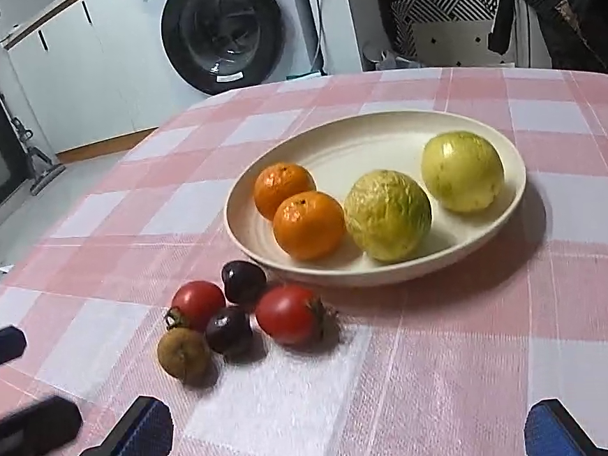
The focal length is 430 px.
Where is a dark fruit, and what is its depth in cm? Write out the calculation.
Pixel: (230, 337)
Edge pixels: (222, 309), (233, 355)
Size in the image = √((233 − 222)² + (355 − 309)²) = 47 px
True size ≈ 2.4 cm
Distance = focal length × true size ÷ size in the image = 430 × 2.4 ÷ 47 = 22.0 cm
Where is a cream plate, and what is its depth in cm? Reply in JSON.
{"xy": [338, 151], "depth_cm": 34.2}
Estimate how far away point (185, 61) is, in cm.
127.6
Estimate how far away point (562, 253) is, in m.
0.22
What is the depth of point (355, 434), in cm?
17.3
